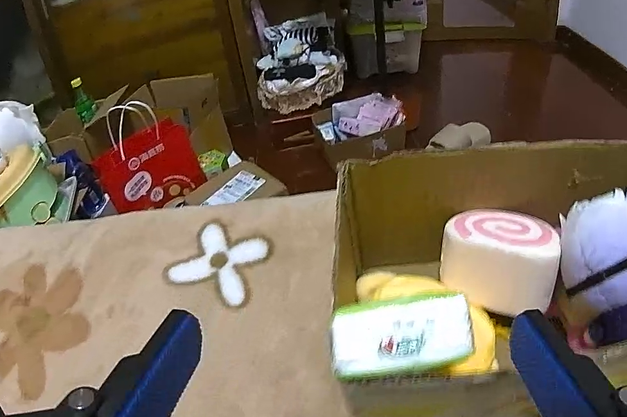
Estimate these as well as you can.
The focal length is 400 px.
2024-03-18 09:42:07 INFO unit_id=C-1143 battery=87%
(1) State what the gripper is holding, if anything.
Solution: Nothing; it appears empty
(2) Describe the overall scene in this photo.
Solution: A beige surface with flower designs fills the lower left, next to an open cardboard box holding soft-looking items and a packet. Behind it is a cluttered room with a dark reddish floor, more boxes, a red bag, a basket of clothes and a pair of slippers.
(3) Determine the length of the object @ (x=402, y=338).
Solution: 5.4 cm
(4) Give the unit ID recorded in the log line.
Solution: C-1143
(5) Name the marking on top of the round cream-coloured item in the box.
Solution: A pink swirl
